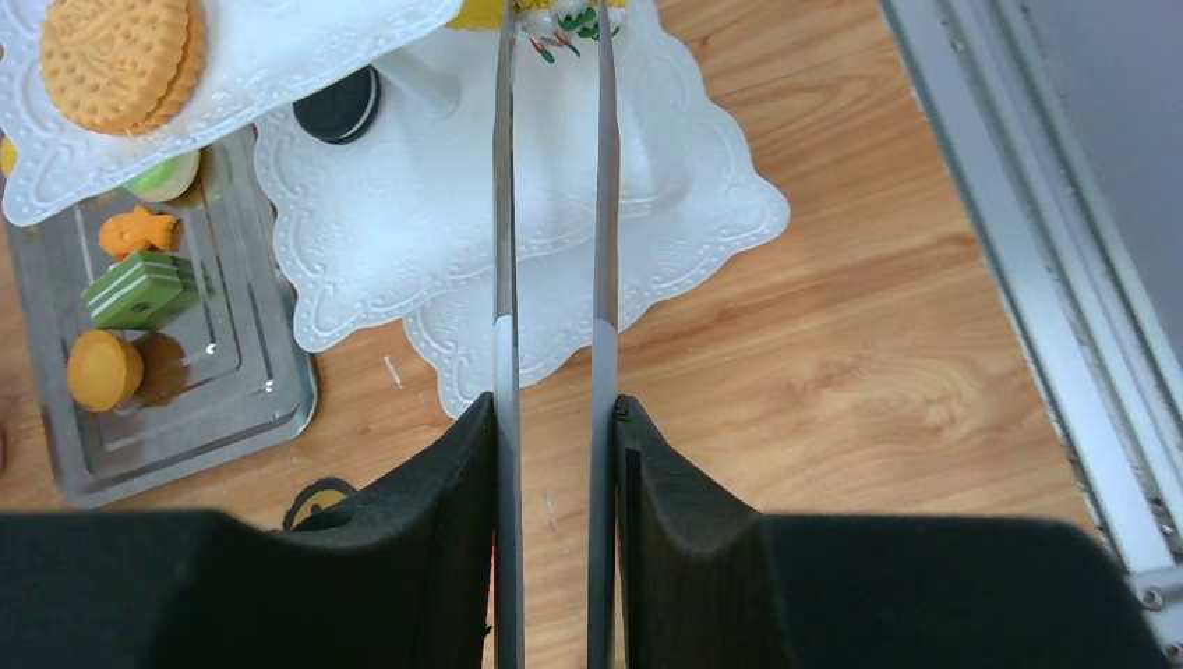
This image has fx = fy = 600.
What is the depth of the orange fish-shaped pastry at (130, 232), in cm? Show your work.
True size ~ 6.1 cm
Endpoints: (99, 238), (176, 224)
Apparent size = sqrt((176 - 99)**2 + (238 - 224)**2) = 78 px
Depth = focal length * true size / apparent size = 600 * 6.1 / 78 = 46.9 cm
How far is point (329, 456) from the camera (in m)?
0.434
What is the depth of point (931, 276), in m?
0.343
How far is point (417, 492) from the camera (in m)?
0.085
